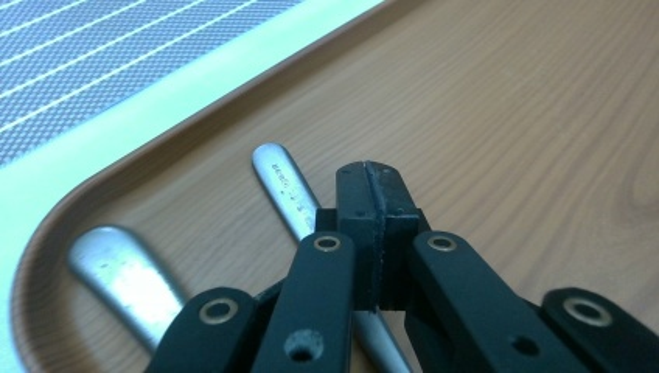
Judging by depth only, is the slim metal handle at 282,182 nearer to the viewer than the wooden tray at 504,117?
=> Yes.
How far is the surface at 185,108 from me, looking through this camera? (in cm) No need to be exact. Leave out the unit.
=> 13
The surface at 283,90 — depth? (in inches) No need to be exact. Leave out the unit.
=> 5
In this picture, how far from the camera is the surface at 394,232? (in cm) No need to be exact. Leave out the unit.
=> 8
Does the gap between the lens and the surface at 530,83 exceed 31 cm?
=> No.
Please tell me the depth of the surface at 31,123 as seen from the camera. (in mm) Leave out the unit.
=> 116
